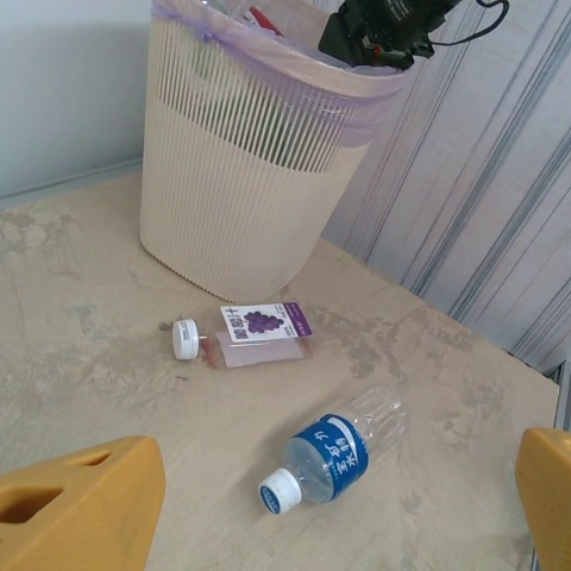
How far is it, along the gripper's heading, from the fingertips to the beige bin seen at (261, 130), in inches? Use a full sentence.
The fingertips would draw even with the beige bin seen at (261, 130) after a forward move of 14 in.

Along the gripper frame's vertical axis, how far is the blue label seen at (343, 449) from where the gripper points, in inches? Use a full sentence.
The up/down move of the end effector in its own frame that lines it up with the blue label seen at (343, 449) is 9 in down.

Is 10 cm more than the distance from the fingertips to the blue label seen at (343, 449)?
no

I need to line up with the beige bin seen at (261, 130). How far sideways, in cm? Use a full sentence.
The left/right gap between the gripper fingers and the beige bin seen at (261, 130) measures 7 cm to the left.

